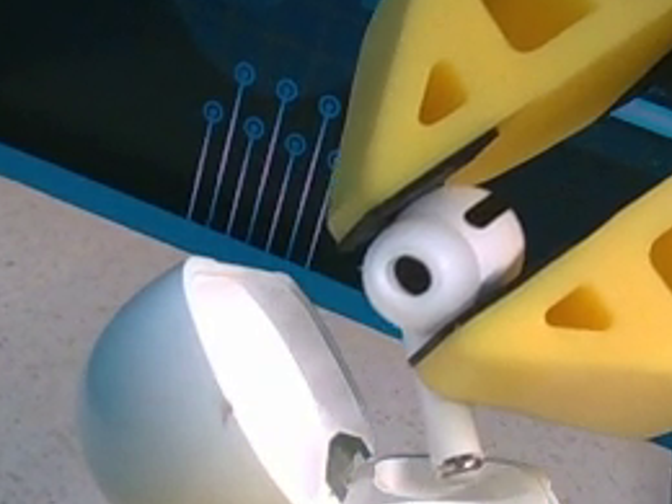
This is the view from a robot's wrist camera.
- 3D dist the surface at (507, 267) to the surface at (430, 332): 1.2 centimetres
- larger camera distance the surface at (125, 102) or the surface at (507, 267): the surface at (125, 102)
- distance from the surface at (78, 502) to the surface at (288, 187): 36.5 centimetres
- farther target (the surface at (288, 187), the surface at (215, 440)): the surface at (288, 187)
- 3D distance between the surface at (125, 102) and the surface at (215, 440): 81.3 centimetres
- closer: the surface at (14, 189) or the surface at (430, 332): the surface at (430, 332)
